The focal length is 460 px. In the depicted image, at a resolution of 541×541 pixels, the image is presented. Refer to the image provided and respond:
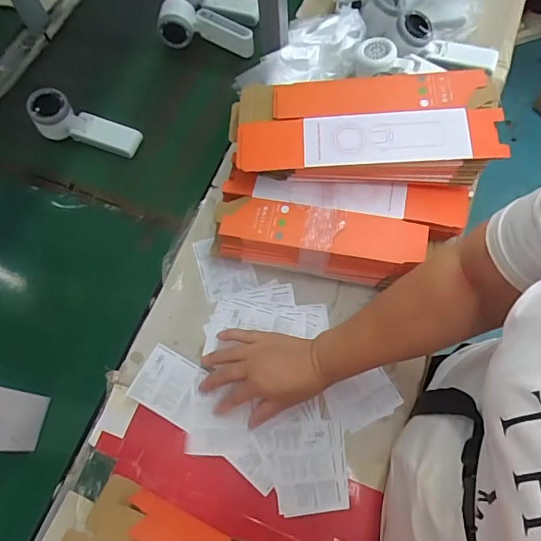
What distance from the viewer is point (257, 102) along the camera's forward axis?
1.847 feet

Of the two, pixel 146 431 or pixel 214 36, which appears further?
pixel 214 36

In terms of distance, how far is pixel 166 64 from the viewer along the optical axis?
78.4cm

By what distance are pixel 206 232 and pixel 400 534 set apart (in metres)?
0.409

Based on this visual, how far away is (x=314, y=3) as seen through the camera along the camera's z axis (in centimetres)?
80.0

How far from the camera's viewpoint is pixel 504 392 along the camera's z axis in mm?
234

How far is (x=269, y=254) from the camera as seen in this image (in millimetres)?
552

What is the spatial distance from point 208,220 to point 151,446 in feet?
0.948

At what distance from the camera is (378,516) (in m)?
0.492

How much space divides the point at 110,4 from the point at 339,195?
62.7 cm

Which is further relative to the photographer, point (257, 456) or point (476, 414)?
point (257, 456)

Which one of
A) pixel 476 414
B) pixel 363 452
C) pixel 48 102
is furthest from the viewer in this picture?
pixel 48 102

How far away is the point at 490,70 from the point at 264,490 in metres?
0.647

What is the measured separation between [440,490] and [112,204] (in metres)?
0.548

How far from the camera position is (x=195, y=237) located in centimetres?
62.1

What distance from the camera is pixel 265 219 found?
533 mm

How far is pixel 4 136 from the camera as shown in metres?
0.721

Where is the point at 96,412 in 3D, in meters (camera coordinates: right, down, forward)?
(-0.209, 0.171, 0.559)

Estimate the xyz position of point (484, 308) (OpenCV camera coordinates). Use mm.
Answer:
(174, 31, 379)

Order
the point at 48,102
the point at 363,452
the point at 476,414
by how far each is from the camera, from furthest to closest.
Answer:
the point at 48,102
the point at 363,452
the point at 476,414

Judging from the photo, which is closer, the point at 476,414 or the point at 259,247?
the point at 476,414

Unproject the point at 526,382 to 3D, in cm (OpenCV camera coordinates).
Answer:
(12.3, 5.4, 22.4)

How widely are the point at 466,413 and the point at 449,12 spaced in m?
0.631
